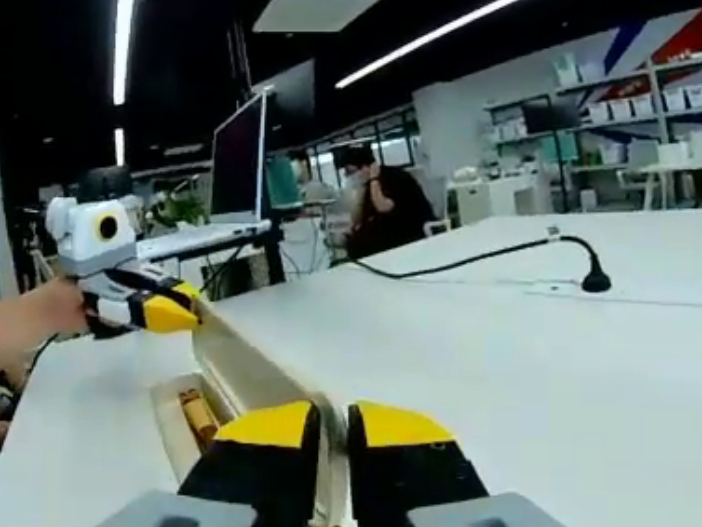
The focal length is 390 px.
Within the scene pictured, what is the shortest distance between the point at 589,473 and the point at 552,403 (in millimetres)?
74

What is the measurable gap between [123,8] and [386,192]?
7.849 ft

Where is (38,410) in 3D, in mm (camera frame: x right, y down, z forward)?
(-310, 159, 282)

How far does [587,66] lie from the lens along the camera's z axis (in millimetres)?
3854

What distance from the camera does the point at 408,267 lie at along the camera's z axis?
2.330 feet

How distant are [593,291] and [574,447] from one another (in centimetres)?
26.6

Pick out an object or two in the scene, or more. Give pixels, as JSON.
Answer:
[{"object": "lid", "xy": [257, 371]}]

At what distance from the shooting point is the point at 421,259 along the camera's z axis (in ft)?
2.45

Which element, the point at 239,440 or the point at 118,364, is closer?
the point at 239,440

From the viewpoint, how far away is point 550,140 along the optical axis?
11.226ft

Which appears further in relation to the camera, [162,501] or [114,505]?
[114,505]

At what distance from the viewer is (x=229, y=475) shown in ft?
0.23

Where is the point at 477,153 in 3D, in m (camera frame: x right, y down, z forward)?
(1.834, -1.550, 5.291)

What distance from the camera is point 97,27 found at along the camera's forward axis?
2497 millimetres

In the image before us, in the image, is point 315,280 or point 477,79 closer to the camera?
point 315,280

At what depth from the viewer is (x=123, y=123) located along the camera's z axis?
4.41 meters

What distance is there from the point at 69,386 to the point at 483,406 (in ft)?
1.37

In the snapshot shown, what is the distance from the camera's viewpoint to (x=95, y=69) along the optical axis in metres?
3.23
